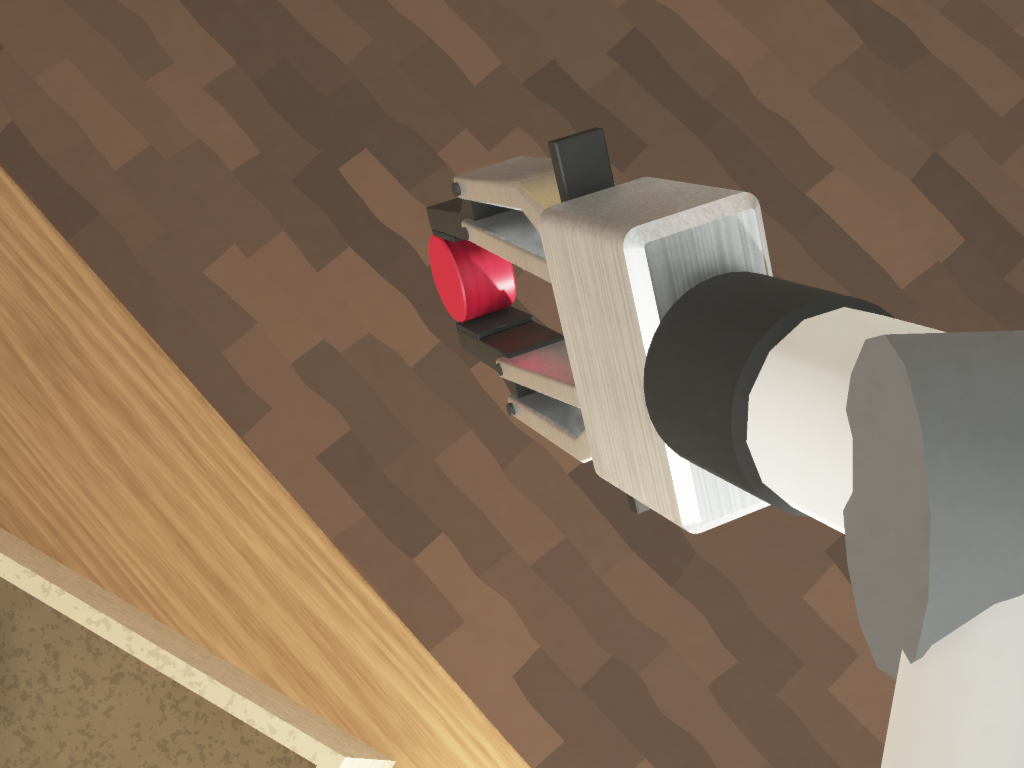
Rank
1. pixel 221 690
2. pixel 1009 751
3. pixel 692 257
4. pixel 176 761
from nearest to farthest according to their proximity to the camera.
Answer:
pixel 1009 751 → pixel 692 257 → pixel 221 690 → pixel 176 761

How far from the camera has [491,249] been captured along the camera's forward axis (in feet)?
1.483

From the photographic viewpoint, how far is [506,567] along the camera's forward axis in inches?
64.12

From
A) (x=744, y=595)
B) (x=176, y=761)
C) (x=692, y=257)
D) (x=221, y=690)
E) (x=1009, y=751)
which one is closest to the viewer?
(x=1009, y=751)

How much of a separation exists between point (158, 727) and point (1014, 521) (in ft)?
2.101

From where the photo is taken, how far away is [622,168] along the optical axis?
1758 millimetres

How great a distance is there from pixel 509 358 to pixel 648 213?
0.456ft

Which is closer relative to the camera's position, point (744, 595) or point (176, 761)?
point (176, 761)

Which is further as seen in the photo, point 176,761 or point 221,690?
point 176,761

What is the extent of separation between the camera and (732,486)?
0.363m

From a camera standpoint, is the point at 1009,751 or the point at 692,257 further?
the point at 692,257

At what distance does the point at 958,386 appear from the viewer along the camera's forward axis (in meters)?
0.227

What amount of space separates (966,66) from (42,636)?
1.412 metres

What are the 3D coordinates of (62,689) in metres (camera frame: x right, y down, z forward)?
(-0.248, 0.168, 0.780)

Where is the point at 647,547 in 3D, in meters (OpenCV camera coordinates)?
(0.156, 0.189, 1.633)

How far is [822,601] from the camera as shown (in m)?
1.614

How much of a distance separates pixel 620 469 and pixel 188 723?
46.3cm

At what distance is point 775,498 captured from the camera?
12.28 inches

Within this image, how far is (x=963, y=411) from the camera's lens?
22.4cm

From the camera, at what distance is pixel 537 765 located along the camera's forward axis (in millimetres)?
1570

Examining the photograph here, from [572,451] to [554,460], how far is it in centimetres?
121.8

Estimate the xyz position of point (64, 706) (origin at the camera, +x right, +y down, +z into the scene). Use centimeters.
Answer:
(-24.6, 17.7, 77.8)

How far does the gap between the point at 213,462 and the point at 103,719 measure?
0.503 feet
